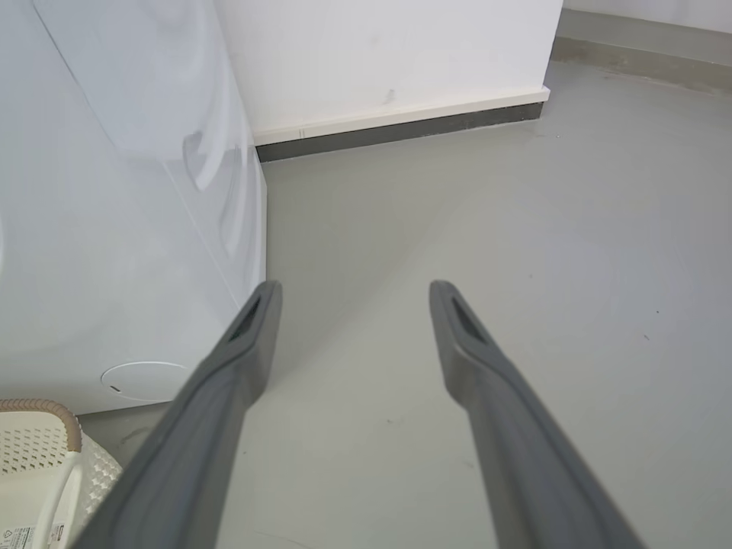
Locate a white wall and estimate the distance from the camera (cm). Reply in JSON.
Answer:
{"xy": [398, 52], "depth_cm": 76.9}

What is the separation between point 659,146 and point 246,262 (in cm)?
92.0

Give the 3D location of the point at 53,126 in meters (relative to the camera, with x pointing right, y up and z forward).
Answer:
(-0.182, 0.086, 0.204)

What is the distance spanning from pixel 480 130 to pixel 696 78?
63.1 cm

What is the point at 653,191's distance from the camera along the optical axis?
74.7 cm

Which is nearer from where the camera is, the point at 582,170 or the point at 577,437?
the point at 577,437

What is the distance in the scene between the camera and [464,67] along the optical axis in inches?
31.99

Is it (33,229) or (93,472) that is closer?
(33,229)

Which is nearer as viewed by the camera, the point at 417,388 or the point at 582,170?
the point at 417,388

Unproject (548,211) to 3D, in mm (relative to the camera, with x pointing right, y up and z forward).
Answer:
(347, 121, 728)

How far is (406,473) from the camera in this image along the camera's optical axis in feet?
1.484

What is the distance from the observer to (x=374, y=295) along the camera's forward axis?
2.058 feet

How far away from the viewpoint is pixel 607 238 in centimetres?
67.7

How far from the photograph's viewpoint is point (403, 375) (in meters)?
0.533

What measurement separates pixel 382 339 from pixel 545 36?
72.8 centimetres

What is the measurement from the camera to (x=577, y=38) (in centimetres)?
109.1

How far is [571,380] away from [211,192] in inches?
20.30

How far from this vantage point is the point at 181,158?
324 millimetres
